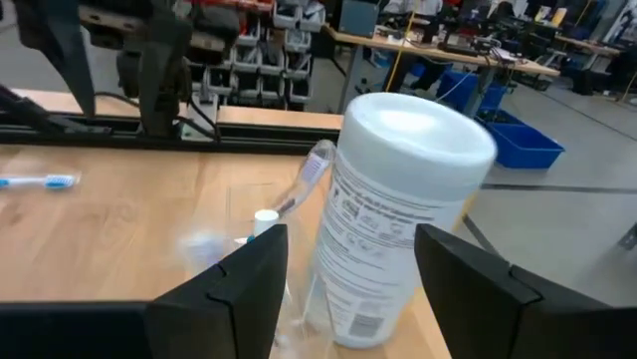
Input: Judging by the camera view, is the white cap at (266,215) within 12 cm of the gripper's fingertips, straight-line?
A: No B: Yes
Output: A
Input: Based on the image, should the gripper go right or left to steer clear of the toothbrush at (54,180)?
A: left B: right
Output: B
